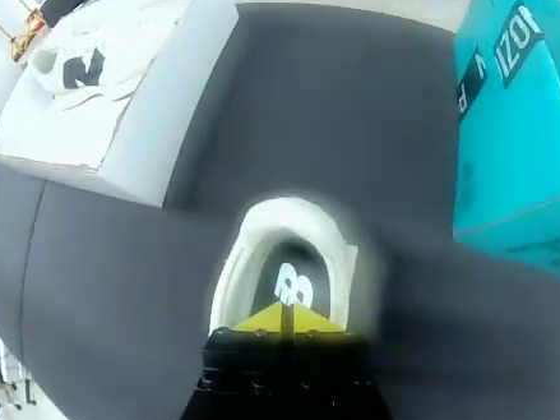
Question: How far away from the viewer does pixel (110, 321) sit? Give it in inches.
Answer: 9.5

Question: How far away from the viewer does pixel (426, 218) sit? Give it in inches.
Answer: 8.7

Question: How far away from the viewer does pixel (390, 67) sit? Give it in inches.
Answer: 10.3

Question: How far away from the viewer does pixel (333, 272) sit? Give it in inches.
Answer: 5.4

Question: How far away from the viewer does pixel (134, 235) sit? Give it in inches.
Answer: 10.2

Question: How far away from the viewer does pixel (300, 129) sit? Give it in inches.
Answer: 10.1

